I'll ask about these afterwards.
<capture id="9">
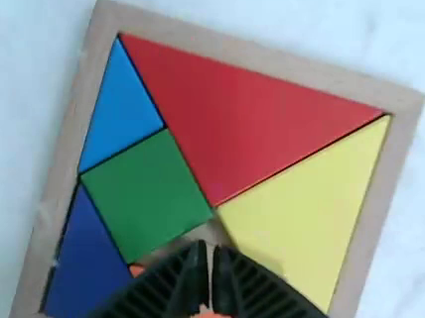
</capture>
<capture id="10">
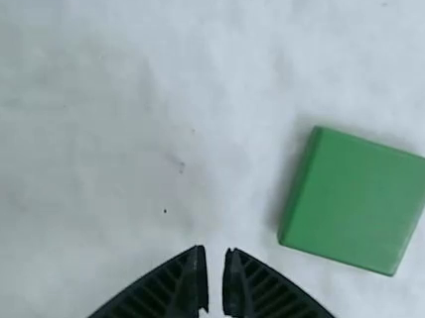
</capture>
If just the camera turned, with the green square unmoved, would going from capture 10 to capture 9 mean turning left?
no
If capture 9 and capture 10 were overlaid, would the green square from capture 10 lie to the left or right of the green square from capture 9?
right
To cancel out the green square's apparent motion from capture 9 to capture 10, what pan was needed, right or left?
right
